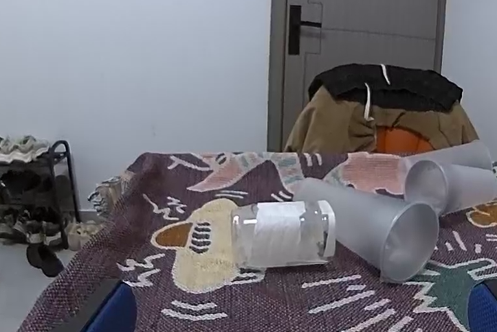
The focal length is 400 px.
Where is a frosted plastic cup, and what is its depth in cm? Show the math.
Location: (445, 187)
Endpoints: (447, 213), (455, 165)
Span in the image = sqrt((455 - 447)**2 + (213 - 165)**2) = 49 px
Real span ~ 6.5 cm
Distance = focal length * real span / span in the image = 400 * 6.5 / 49 = 53.1 cm
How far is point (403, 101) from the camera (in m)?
1.252
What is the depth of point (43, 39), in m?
1.588
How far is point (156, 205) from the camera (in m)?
0.521
